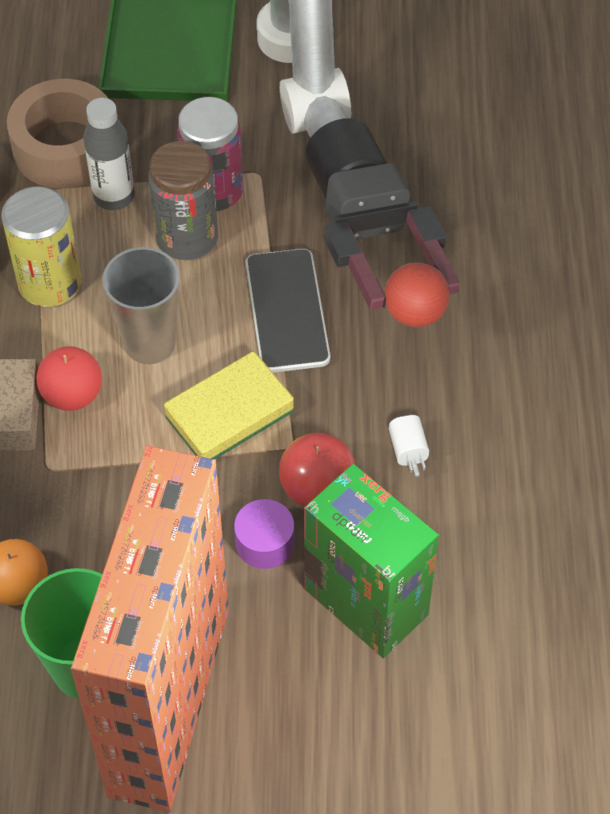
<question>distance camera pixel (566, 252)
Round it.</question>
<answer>185 cm</answer>
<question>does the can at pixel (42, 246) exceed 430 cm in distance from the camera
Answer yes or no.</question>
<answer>no</answer>
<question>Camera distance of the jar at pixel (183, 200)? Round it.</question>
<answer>176 cm</answer>
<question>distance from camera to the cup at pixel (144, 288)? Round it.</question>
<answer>176 cm</answer>
